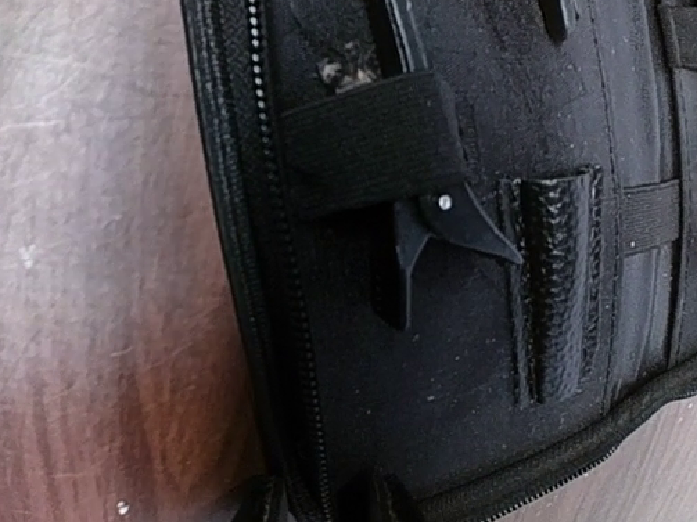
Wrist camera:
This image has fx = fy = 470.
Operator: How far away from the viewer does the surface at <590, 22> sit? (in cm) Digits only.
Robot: 9.2
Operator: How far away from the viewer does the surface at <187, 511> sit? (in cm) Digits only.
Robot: 8.8
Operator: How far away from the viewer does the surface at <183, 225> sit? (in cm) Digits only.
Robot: 7.8
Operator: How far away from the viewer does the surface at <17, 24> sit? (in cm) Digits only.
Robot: 6.0
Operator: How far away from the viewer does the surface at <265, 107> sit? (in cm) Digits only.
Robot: 7.3
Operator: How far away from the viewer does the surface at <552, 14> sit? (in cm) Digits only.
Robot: 8.6
